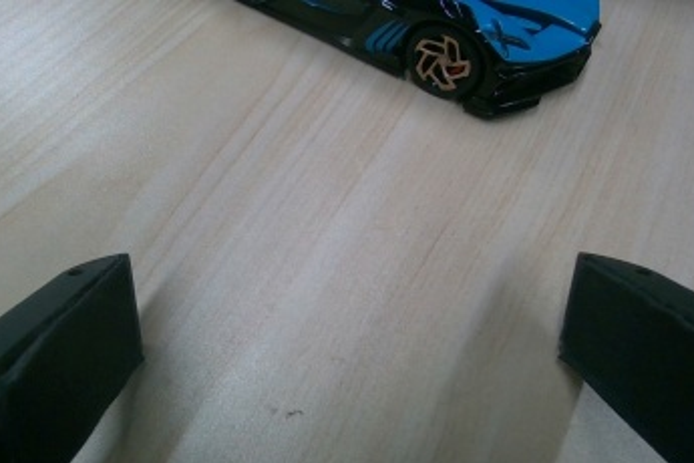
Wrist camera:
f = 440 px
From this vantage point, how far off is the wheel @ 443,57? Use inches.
That's 4.8 in.

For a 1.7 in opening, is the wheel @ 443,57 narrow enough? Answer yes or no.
Yes.

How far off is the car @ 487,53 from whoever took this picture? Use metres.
I'd say 0.113 m.

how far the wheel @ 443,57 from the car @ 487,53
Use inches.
Just about 0.5 in.

